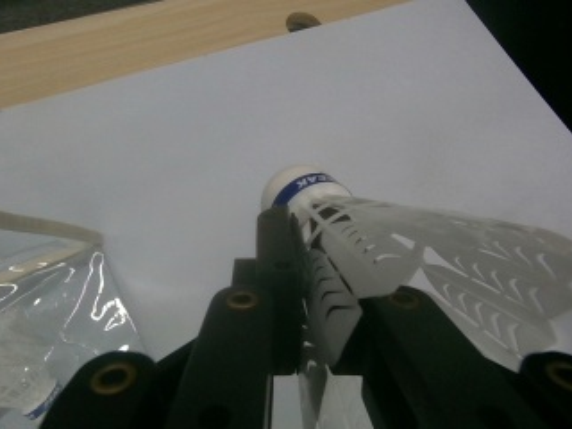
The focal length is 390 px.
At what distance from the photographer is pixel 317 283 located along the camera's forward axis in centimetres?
8.7

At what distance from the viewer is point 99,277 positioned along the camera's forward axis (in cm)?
30.5

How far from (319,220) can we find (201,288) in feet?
0.764

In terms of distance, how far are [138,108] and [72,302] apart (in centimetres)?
18.9

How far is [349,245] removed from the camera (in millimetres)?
98

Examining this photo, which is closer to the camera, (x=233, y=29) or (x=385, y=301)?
(x=385, y=301)

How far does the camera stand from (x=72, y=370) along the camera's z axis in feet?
0.910

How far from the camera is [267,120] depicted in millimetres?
404

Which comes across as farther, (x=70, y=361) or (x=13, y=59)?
(x=13, y=59)

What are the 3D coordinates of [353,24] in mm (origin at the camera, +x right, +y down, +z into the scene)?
(83, -237, 487)

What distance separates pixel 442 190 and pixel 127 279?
13.25 inches

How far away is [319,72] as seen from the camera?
44.5cm

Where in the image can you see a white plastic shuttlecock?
[420,260]

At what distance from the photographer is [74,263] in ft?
0.988

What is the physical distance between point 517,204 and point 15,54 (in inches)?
22.16

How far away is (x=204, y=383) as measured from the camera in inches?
2.12

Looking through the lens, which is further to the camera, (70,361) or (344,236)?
(70,361)

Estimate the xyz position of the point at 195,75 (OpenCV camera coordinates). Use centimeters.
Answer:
(-9.4, -14.4, 39.7)
